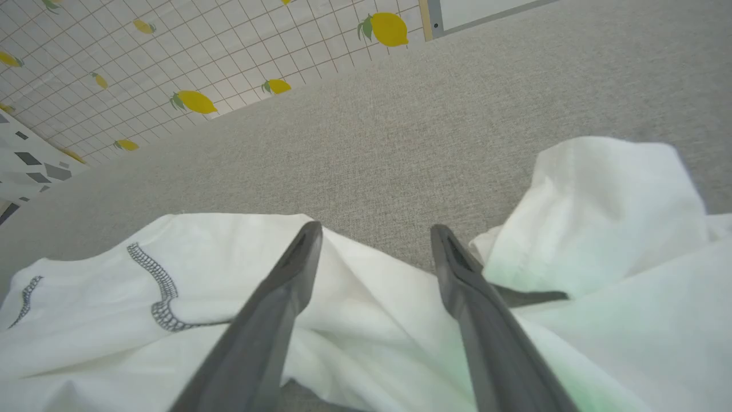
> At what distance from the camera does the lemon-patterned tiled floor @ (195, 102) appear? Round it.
I'd estimate 82 cm.
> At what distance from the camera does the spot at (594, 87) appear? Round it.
I'd estimate 15 cm.
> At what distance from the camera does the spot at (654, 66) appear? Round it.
I'd estimate 15 cm.
